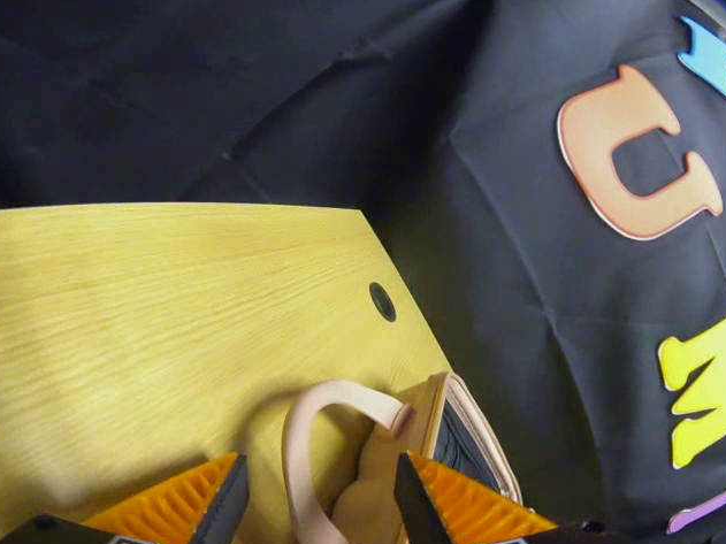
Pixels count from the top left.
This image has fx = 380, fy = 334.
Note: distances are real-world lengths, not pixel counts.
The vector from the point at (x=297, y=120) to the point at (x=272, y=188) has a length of 139 millimetres.
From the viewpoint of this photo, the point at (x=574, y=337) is 489 millimetres away.
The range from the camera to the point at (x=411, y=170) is 529 millimetres.
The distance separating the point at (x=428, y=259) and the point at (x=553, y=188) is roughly 228 millimetres.
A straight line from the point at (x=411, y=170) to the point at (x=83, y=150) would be 521 millimetres long.
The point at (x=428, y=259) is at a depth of 546 millimetres.
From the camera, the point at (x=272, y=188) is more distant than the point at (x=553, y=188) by 125 millimetres.
